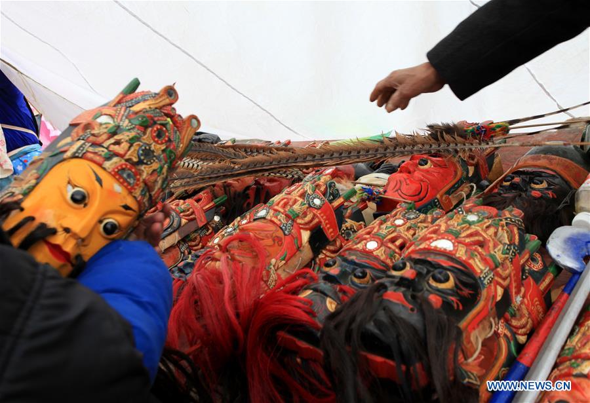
the mask with black beard seen at 535,200 physical width: 0.20 metres
